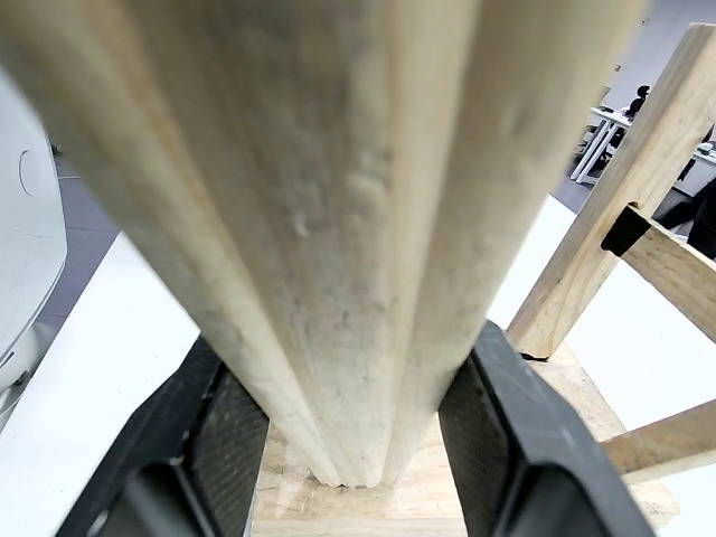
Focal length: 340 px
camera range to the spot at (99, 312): 23.6cm.
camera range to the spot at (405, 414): 7.6cm.
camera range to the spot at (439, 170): 3.9cm.
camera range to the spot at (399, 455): 10.2cm.
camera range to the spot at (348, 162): 3.6cm.
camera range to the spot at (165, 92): 3.2cm.
